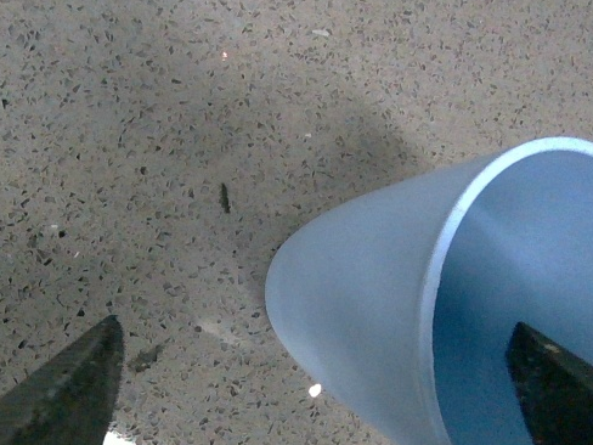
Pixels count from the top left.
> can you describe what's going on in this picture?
a pale blue cup is lying on its side on a speckled grey surface, with its open end facing right. blurry dark gripper fingertips poke in at the lower left and right edges, and the right one overlaps the cup's opening. there's soft shadow over part of the surface.
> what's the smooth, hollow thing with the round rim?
it looks like a plain light blue cup.
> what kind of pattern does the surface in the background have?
grey with dark and light speckles
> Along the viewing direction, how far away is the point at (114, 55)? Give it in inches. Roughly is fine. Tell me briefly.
Looks like 6 inches.
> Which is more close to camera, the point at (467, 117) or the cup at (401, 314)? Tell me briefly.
I'd say the cup at (401, 314).
